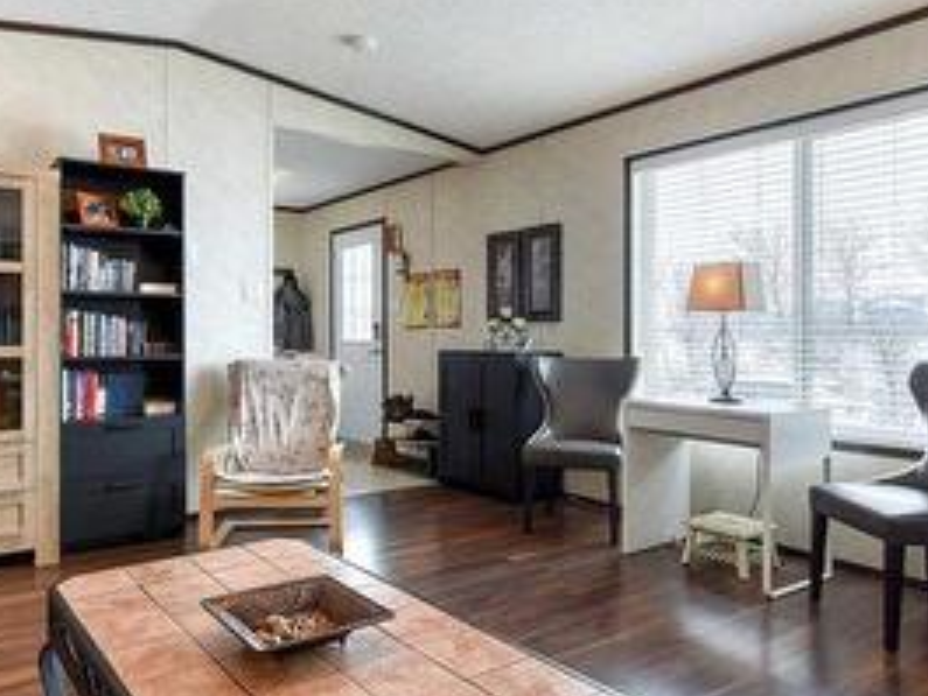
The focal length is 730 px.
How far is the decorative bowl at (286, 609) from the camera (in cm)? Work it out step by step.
Edges: (202, 603), (392, 614)
Physical size ≈ 39.1 cm
Size in pixels = sqrt((392 - 202)^2 + (614 - 603)^2) = 190 px
Distance = focal length * physical size / size in pixels = 730 * 39.1 / 190 = 150.2 cm
